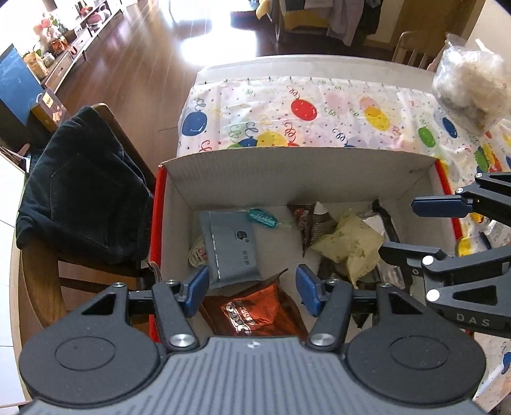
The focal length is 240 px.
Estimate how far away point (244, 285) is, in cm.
25.4
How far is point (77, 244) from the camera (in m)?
0.34
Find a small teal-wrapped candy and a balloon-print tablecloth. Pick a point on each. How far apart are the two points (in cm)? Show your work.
Small teal-wrapped candy: pixel (262, 218), depth ≈ 27.1 cm
Balloon-print tablecloth: pixel (319, 105), depth ≈ 35.3 cm
Gap across the image ≈ 20.6 cm
Depth gap = 35.3 - 27.1 = 8.2 cm
Distance = √(gap across the image² + depth gap²) = √(20.6² + 8.2²) = 22.2 cm
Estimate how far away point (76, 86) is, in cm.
161.5
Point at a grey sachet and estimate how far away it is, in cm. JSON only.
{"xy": [229, 246], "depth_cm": 25.2}
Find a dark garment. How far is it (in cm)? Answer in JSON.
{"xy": [82, 188], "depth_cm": 36.3}
